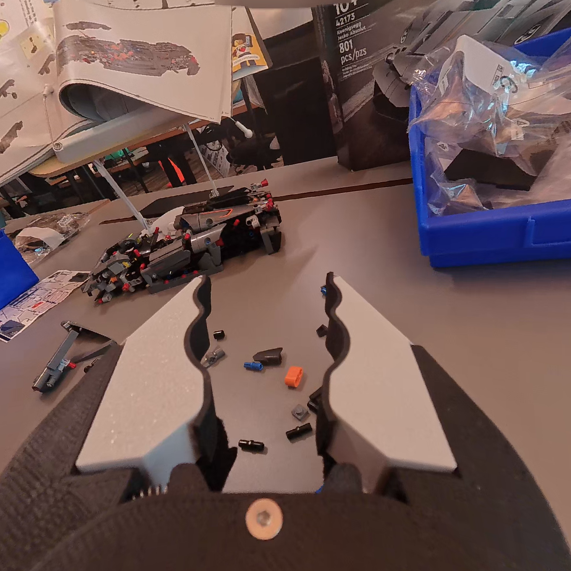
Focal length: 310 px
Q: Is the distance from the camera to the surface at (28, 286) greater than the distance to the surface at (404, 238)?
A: yes
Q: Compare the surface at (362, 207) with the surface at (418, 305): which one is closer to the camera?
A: the surface at (418, 305)
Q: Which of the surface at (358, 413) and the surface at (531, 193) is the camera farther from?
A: the surface at (531, 193)
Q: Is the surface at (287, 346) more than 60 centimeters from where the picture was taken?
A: no
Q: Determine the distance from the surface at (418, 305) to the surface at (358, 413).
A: about 19.3 centimeters
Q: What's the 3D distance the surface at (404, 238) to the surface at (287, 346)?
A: about 17.1 centimeters
